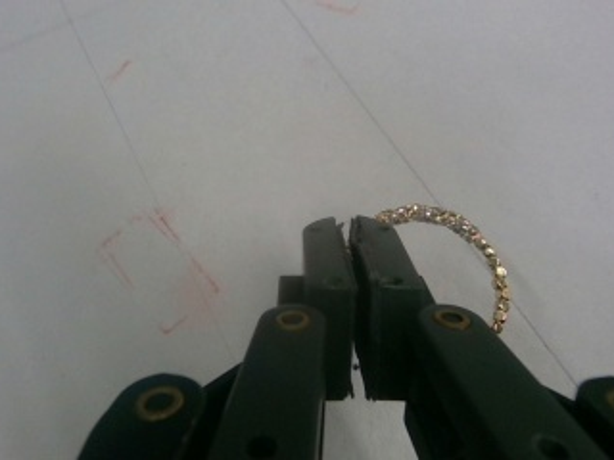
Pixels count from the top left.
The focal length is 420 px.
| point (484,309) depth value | 14 centimetres |
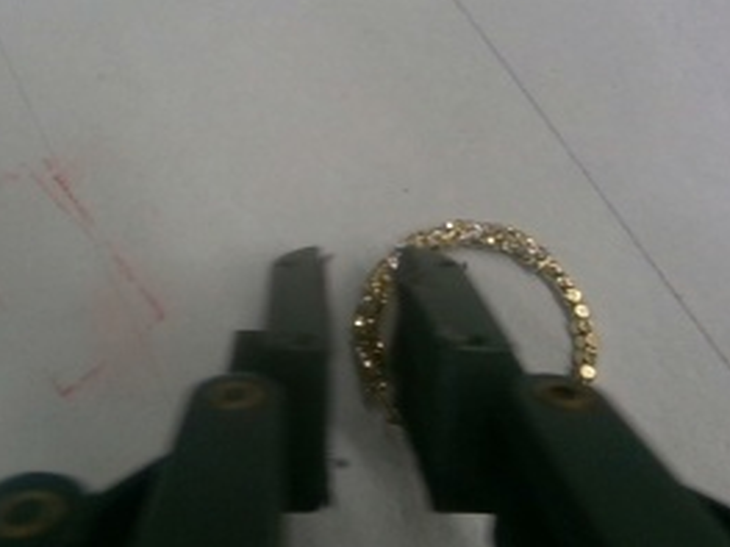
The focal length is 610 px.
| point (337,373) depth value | 11 centimetres |
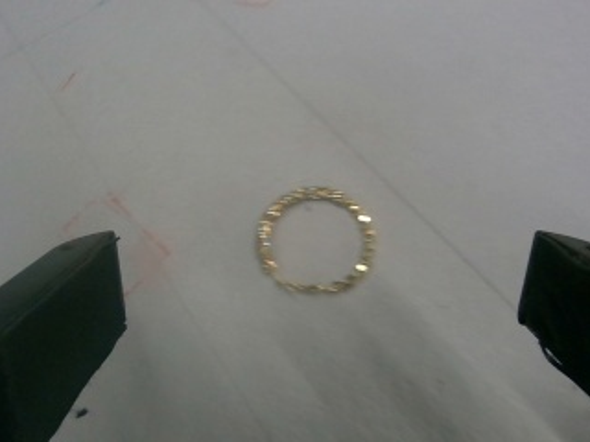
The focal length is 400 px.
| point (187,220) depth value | 16 centimetres |
